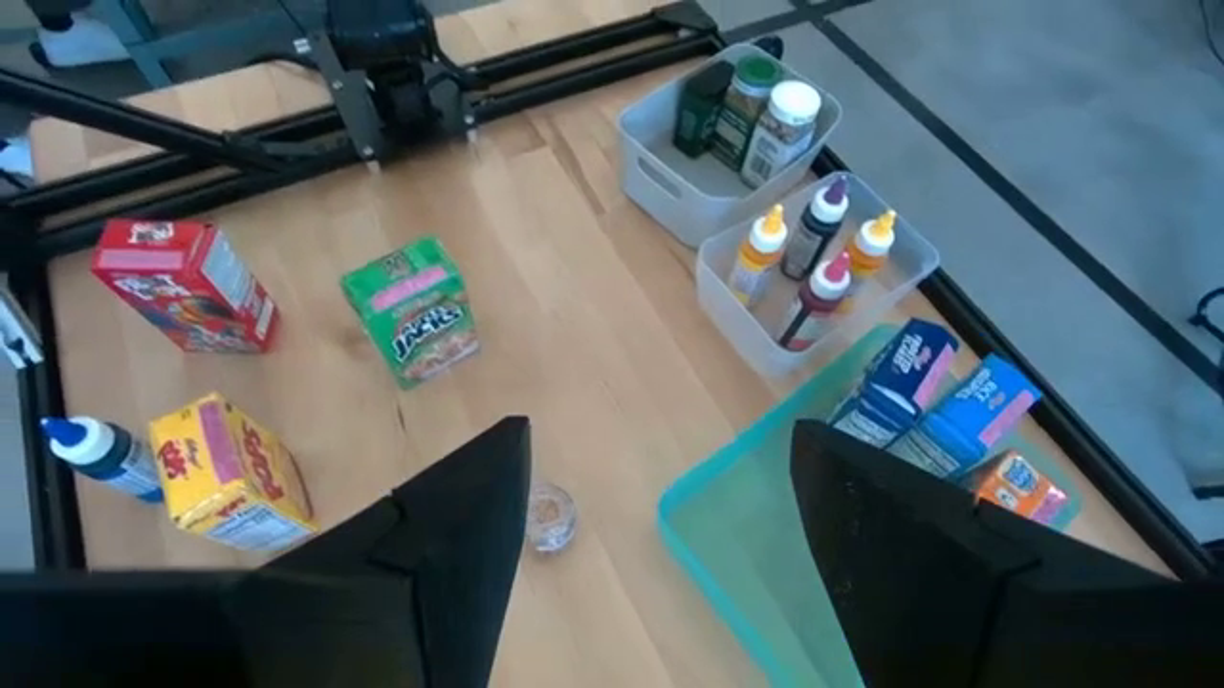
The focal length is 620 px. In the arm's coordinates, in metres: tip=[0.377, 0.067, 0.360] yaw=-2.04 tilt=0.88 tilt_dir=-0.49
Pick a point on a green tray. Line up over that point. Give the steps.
Green tray: pixel (729, 513)
Where the gripper would land: (611, 633)
Gap right in the picture ≈ 0.092 m
Gap up in the picture ≈ 0.085 m
Picture right, in the arm's axes = (cos(yaw), sin(yaw)) = (cos(-2.04), sin(-2.04)) = (-0.452, -0.892)
Picture up, in the arm's axes = (-sin(yaw), cos(yaw)) = (0.892, -0.452)
Move = gap right × picture right + gap up × picture up = 0.092 × (-0.452, -0.892) + 0.085 × (0.892, -0.452) = (0.034, -0.120) m
New position = tip + move = (0.377, 0.067) + (0.034, -0.120) = (0.411, -0.053) m
Length of the move = √(0.034² + (-0.120)²) = 0.125 m
Already lined up (within 0.02 m)? 0.125 ≥ 0.02, so no
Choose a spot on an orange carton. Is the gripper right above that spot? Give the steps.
Orange carton: pixel (232, 478)
Where the gripper would land: (611, 633)
Gap right in the picture ≈ -0.219 m
Gap up in the picture ≈ 0.069 m
Picture right, in the arm's axes = (cos(yaw), sin(yaw)) = (cos(-2.04), sin(-2.04)) = (-0.452, -0.892)
Picture up, in the arm's axes = (-sin(yaw), cos(yaw)) = (0.892, -0.452)
Move = gap right × picture right + gap up × picture up = -0.219 × (-0.452, -0.892) + 0.069 × (0.892, -0.452) = (0.161, 0.164) m
New position = tip + move = (0.377, 0.067) + (0.161, 0.164) = (0.538, 0.231) m
Length of the move = √(0.161² + 0.164²) = 0.230 m
Lined up (within 0.02 m)? 0.230 ≥ 0.02, so no
